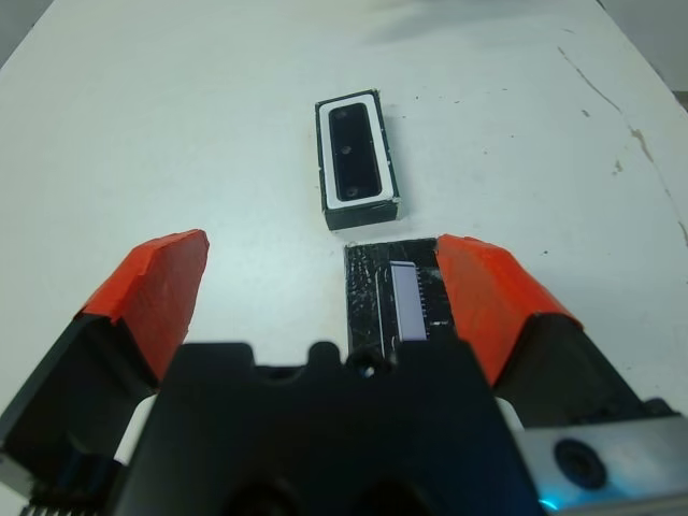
Prompt: Is it the spot at pixel (342, 22) or the spot at pixel (357, 281) that's farther from the camera?
Response: spot at pixel (342, 22)

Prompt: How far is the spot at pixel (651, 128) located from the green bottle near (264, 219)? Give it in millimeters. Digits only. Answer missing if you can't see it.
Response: missing

Prompt: is the box near (325, 162) closer than 100 mm to the camera
Write 1 for yes and 0 for no. Answer missing if you can't see it.
Response: 0

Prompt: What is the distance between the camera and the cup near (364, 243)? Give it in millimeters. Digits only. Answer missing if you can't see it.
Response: missing

